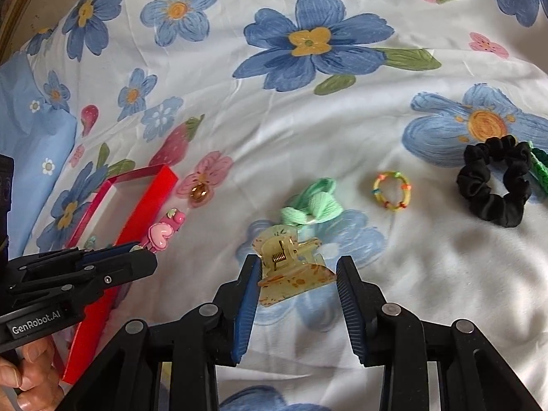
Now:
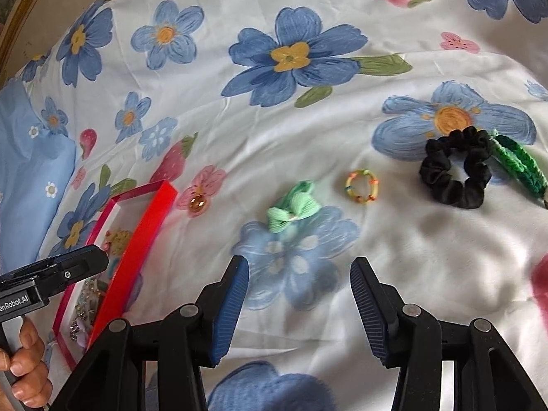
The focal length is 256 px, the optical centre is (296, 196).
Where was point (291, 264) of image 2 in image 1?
hidden
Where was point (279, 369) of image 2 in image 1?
[287, 397]
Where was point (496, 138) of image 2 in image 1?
[533, 151]
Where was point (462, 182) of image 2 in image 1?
[501, 197]
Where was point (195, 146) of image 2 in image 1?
[200, 129]
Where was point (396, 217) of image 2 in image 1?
[428, 230]
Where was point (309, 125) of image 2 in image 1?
[331, 115]
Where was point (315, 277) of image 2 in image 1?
[333, 293]
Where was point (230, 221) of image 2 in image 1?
[236, 217]
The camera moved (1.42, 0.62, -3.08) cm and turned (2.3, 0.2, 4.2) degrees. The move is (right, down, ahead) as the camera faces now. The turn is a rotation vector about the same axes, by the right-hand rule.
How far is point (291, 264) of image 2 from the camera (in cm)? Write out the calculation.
Same point in image 1: hidden, so can't triangulate
Estimated depth ≈ 19.8 cm
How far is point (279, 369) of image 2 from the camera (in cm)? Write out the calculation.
Same point in image 1: (287, 397)
Lens distortion: too large to triangulate
Estimated depth ≈ 13.8 cm
